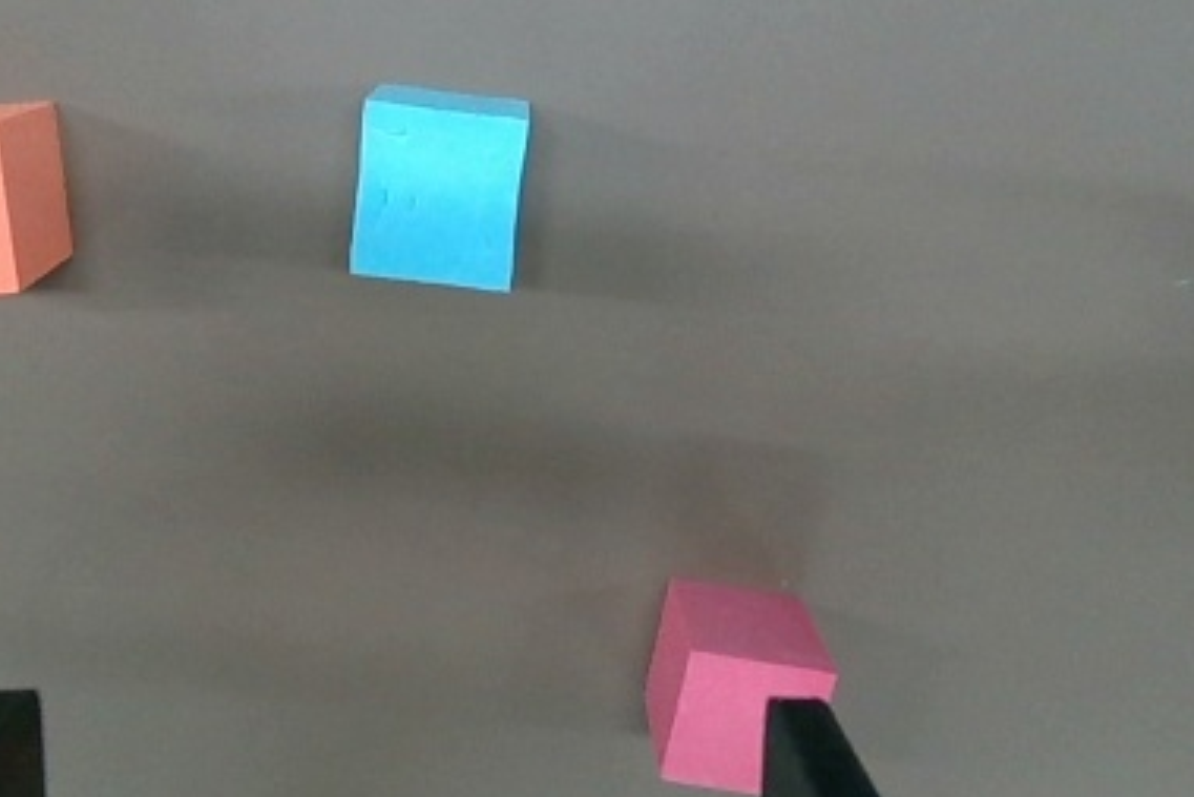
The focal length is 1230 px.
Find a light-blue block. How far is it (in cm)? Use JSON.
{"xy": [445, 152], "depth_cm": 42.1}
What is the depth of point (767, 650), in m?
0.474
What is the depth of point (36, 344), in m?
0.500
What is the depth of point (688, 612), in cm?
49.7
